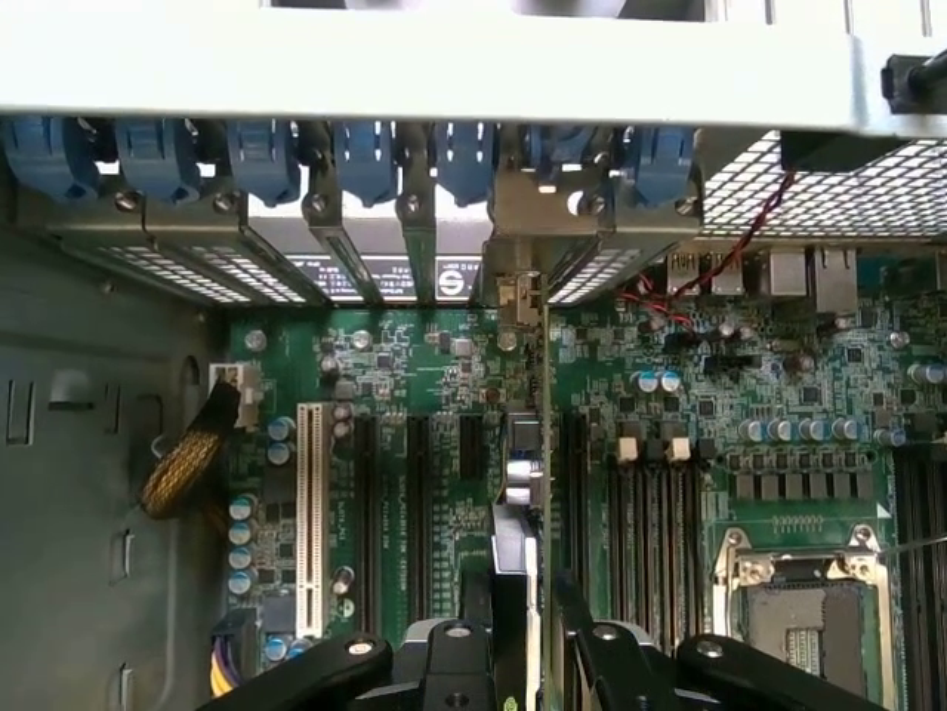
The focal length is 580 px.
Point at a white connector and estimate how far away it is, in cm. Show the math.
Pixel: (312, 496)
Edge pixels: (311, 634), (314, 403)
Apparent span = sqrt((314 - 311)^2 + (634 - 403)^2) = 231 px
Real span: about 8.5 cm
Depth = focal length * real span / apparent span = 580 * 8.5 / 231 = 21.3 cm
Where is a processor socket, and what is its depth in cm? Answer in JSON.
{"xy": [799, 608], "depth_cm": 23.6}
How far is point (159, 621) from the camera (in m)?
0.187
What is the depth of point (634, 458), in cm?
22.2
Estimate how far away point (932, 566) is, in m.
0.241
